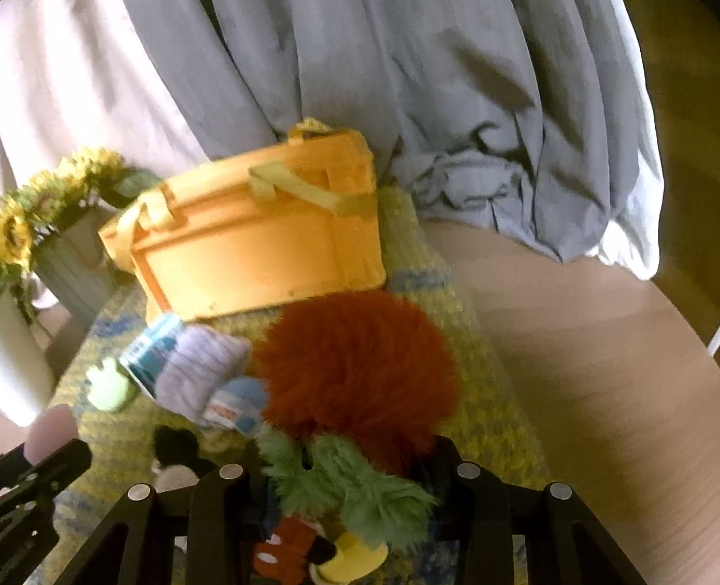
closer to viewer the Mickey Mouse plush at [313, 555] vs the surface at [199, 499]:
The surface at [199, 499]
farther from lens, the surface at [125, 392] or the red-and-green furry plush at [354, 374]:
The surface at [125, 392]
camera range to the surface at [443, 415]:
8.6 cm
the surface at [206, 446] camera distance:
17.7 cm
